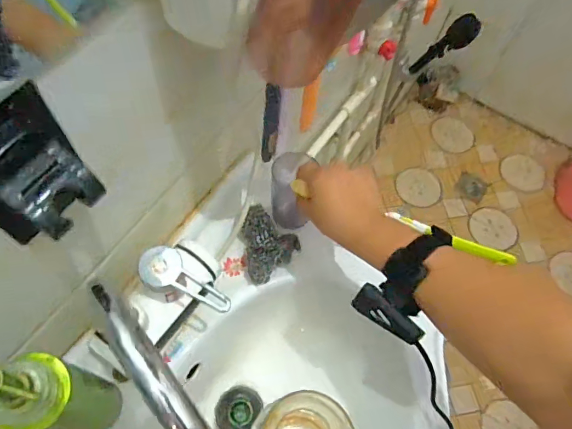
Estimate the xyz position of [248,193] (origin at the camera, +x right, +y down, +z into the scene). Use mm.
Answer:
(-54, -27, 598)

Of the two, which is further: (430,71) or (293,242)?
(430,71)

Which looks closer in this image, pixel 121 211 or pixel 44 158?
pixel 44 158

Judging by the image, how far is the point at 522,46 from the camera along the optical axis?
1535mm

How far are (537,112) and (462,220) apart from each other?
518 millimetres

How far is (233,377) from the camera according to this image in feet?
2.02

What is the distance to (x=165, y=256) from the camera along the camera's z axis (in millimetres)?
416

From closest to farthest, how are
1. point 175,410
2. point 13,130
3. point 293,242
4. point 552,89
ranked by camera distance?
point 175,410
point 13,130
point 293,242
point 552,89

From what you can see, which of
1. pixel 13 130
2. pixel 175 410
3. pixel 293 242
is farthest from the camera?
pixel 293 242

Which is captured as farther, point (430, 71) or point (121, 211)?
point (430, 71)

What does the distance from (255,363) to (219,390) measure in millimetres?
65

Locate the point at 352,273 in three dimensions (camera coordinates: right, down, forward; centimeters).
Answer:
(8.8, 8.1, 57.6)

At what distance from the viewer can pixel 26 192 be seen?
0.27 m

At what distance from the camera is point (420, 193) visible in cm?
158.3

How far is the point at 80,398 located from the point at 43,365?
0.19m

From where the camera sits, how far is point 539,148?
1.65 metres

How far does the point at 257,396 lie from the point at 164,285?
0.31 metres

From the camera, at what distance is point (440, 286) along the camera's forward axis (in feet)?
1.17

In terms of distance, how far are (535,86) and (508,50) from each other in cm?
16.6

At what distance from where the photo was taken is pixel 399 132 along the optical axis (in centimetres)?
173.0

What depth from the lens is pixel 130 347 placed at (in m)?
0.24

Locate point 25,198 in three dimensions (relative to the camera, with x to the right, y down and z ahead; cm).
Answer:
(-17.0, -1.0, 27.3)

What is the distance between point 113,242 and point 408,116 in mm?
1518
